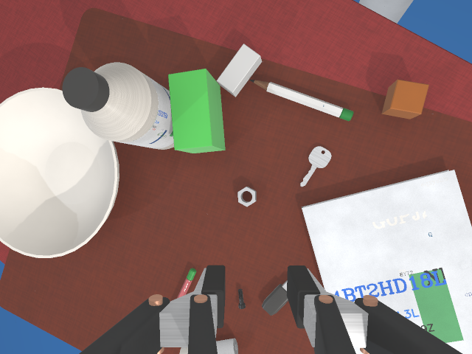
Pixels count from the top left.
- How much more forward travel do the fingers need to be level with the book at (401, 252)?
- About 6 inches
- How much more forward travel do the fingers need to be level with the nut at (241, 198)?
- About 8 inches
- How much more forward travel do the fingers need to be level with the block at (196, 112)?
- About 7 inches
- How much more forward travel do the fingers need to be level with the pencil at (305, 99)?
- About 8 inches
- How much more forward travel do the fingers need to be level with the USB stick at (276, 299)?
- About 7 inches
